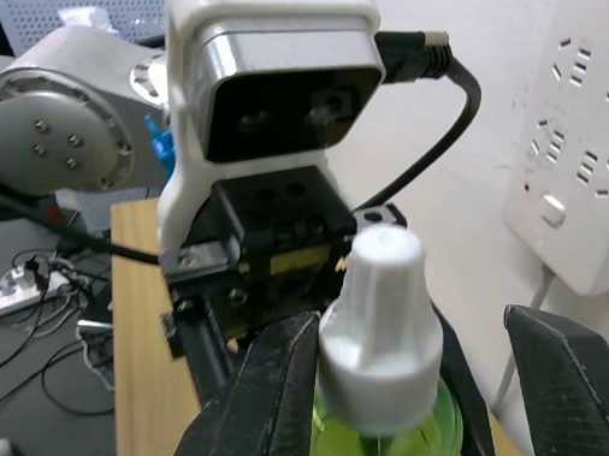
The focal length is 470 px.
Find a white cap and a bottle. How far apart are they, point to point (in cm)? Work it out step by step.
White cap: at (382, 330), depth ≈ 9.2 cm
Bottle: at (388, 432), depth ≈ 10.2 cm
Offset in the image plane ≈ 2.3 cm
Depth offset = 10.2 - 9.2 = 1.0 cm
Total distance = sqrt(offset in the image plane^2 + depth offset^2) = sqrt(2.3^2 + 1.0^2) = 2.5 cm
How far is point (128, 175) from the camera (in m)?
0.227
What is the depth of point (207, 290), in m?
0.142
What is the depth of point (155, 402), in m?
0.425
